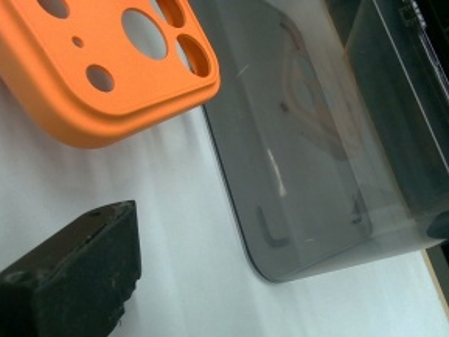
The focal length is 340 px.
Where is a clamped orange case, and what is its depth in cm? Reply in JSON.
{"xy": [97, 90], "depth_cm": 8.6}
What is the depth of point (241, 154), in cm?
16.6
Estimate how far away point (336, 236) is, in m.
0.140
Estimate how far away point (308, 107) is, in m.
0.141
